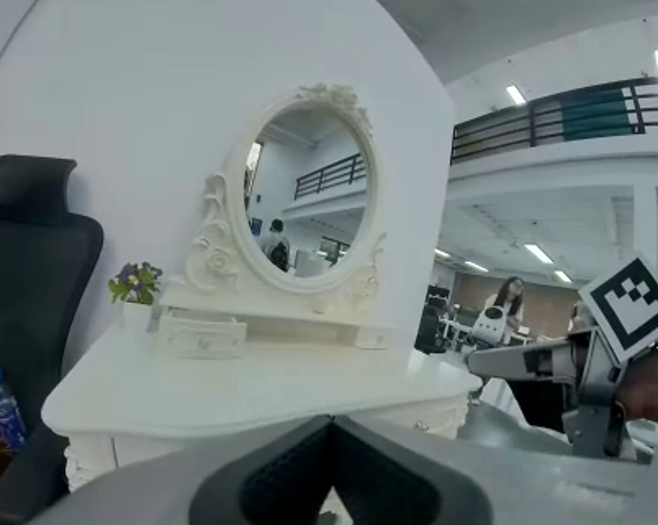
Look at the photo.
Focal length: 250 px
larger camera distance the surface at column 475, row 105 or the surface at column 249, row 255:
The surface at column 475, row 105
distance between the surface at column 514, row 242 and the surface at column 405, row 462:
5390 mm
the surface at column 514, row 242 range from camera:
4119 mm
